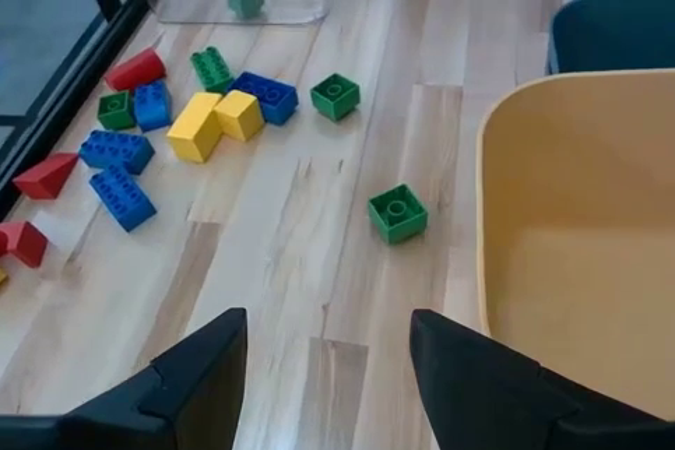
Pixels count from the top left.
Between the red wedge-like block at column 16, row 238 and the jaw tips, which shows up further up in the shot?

The red wedge-like block at column 16, row 238

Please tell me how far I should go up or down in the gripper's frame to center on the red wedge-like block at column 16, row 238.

Down 56 mm

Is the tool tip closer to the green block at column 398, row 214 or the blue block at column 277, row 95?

The green block

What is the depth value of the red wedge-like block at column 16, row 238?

Around 366 mm

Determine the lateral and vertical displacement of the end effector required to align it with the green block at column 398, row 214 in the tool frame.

Right 66 mm and down 26 mm

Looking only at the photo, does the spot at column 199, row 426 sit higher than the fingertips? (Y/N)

N

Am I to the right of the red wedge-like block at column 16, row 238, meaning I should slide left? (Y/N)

Y

